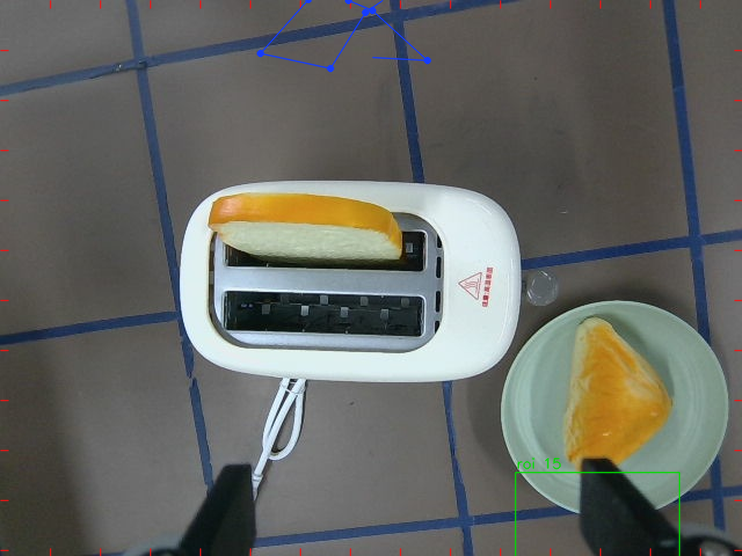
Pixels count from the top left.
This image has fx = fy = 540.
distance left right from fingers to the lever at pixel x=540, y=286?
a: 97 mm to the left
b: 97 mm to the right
b
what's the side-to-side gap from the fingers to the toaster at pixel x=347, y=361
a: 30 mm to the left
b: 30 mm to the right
a
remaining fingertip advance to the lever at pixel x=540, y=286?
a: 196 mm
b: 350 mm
a
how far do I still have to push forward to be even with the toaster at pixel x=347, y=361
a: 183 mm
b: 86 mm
a
